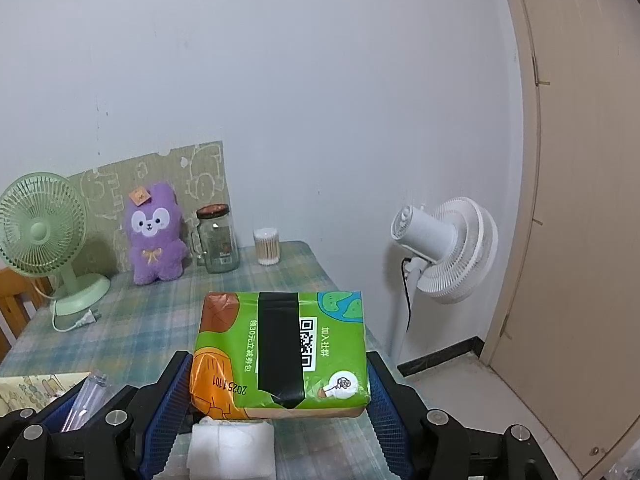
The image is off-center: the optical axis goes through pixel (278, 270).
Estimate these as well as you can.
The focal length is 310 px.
Input: Write the position of the white floor fan relative to the camera as x, y, z, in centimetres, using the axes x right, y down, z forward.
Output: [42.6, -7.2, 67.4]
